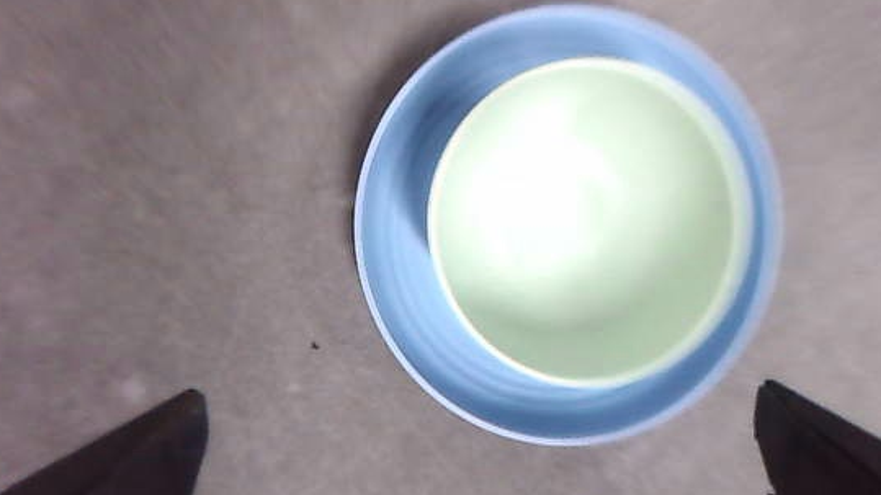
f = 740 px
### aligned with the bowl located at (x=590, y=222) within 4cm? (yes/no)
No.

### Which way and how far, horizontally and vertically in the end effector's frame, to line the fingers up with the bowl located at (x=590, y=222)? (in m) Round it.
Right: 0.05m, down: 0.05m.

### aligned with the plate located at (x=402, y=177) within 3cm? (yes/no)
No.

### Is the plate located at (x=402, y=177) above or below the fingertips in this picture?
Above.

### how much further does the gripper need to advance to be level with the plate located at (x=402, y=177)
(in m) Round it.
0.22m.

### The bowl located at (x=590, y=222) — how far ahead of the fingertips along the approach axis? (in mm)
237mm.

